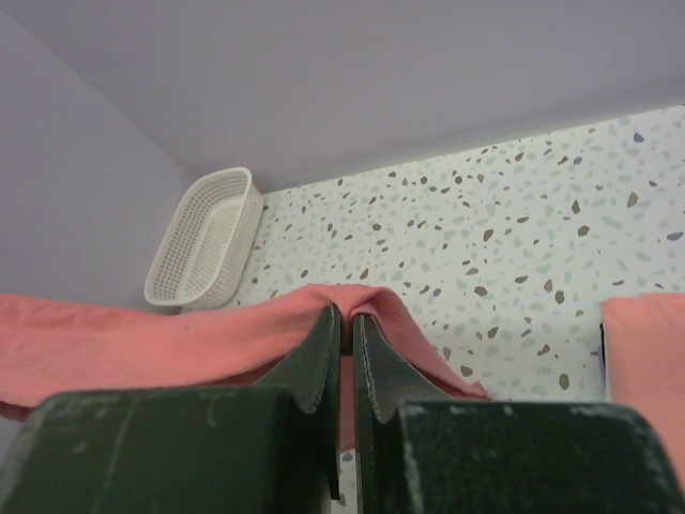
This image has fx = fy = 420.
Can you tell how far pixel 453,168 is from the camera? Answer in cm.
79.7 cm
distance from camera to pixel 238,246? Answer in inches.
35.8 in
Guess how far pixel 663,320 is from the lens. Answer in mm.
448 mm
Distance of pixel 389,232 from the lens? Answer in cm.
79.9 cm
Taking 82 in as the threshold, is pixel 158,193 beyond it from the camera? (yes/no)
no
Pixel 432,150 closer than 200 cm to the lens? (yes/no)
yes
